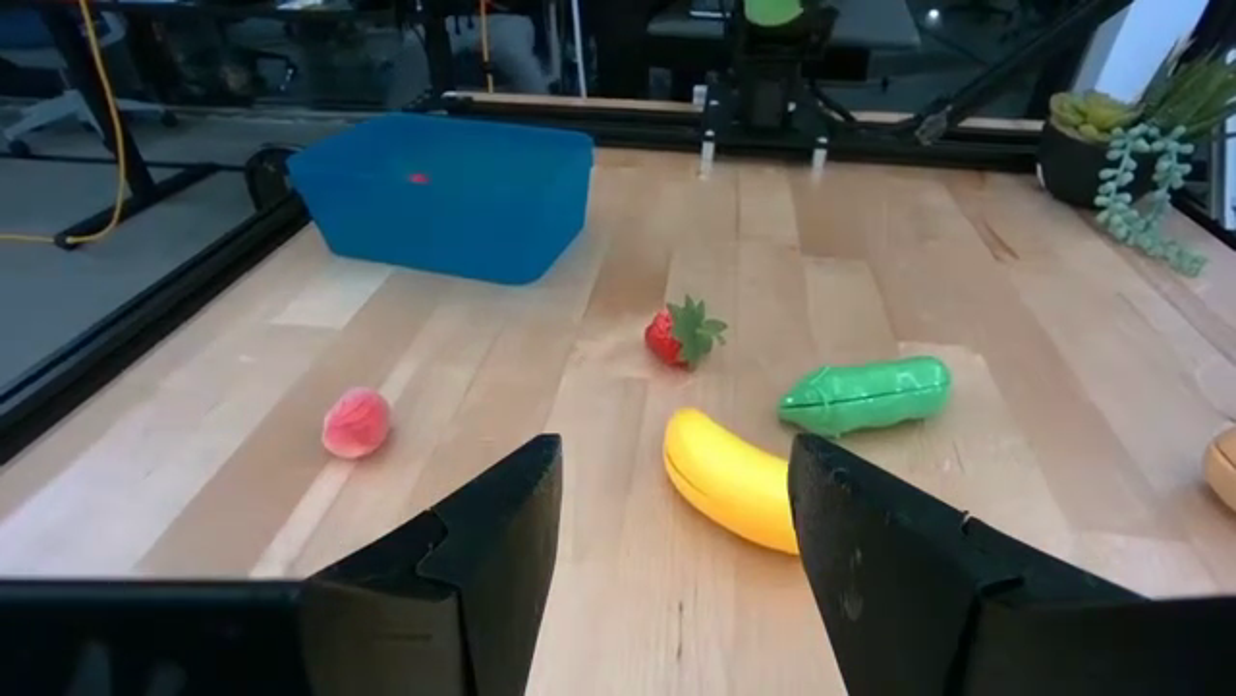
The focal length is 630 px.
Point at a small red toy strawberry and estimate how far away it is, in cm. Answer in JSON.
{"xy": [680, 335], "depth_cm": 33.2}
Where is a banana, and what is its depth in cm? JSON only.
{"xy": [727, 474], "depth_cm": 24.9}
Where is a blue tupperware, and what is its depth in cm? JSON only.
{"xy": [439, 194], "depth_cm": 38.5}
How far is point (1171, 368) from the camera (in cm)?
35.1
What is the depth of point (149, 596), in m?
0.035
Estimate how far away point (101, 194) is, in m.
2.460
